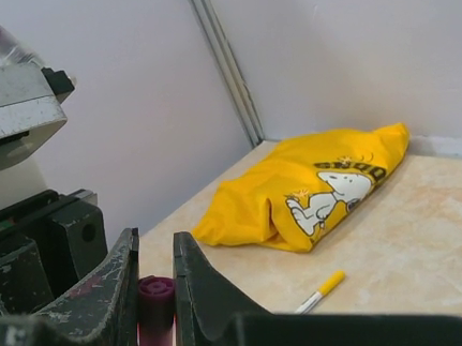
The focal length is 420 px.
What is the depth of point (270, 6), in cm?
78.1
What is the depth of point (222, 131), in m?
0.985
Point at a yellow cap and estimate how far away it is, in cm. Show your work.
Position in the image: (339, 275)
Opposite edges: (321, 294), (342, 272)
Apparent size = √((342 − 321)² + (294 − 272)²) = 30 px
Actual size ≈ 3.9 cm
Distance = focal length × actual size ÷ apparent size = 420 × 3.9 ÷ 30 = 54.6 cm
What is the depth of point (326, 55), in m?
0.745
